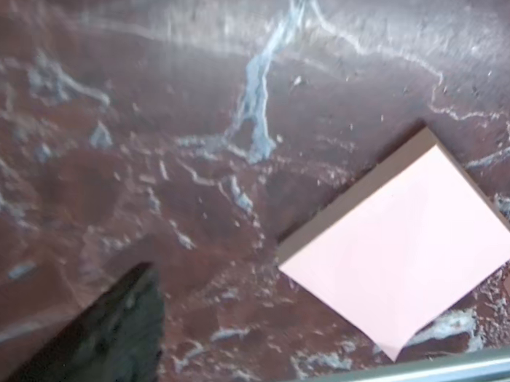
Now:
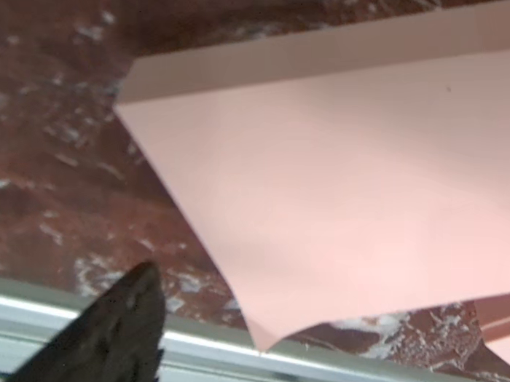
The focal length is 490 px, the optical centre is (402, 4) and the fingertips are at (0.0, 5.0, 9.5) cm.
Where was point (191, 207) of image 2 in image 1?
[324, 296]
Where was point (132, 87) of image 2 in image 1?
[279, 258]
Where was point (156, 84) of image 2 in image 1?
[285, 253]
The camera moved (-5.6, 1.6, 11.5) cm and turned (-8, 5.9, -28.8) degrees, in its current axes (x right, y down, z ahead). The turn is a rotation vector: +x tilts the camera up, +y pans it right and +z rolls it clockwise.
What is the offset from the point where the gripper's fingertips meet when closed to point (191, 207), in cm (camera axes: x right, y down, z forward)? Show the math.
In image 1: (324, 296)
Lens distortion: small, but non-square pixels can throw off triangulation
Depth by eye: about 8.8 cm
Right of the camera: about -3.8 cm
Down from the camera: about 3.4 cm
From the fingertips = (right, down, depth) - fingertips = (-3.8, 3.4, 8.8) - (0.0, 5.0, 9.5) = (-3.8, -1.6, -0.7) cm
Between the fingers? maybe
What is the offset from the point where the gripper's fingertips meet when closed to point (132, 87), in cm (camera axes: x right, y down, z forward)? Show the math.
In image 1: (279, 258)
Lens distortion: small, but non-square pixels can throw off triangulation
Depth by eye: about 7.6 cm
Right of the camera = (x - centre x) * depth / focal length = (132 - 402) * 7.6 / 490 = -4.2 cm
Down from the camera = (y - centre y) * depth / focal length = (87 - 4) * 7.6 / 490 = 1.3 cm
From the fingertips = (right, down, depth) - fingertips = (-4.2, 1.3, 7.6) - (0.0, 5.0, 9.5) = (-4.2, -3.7, -1.9) cm
Between the fingers? no
